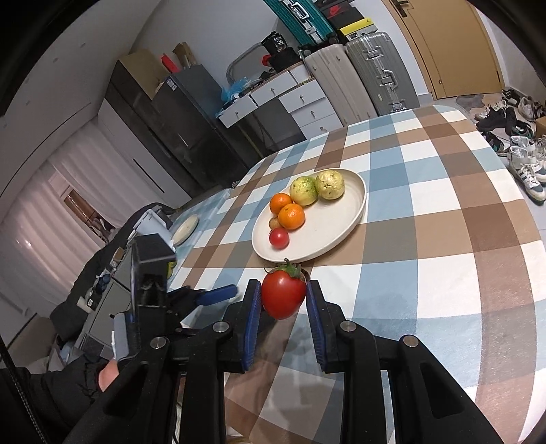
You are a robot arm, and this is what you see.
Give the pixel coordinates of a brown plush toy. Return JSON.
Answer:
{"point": null}
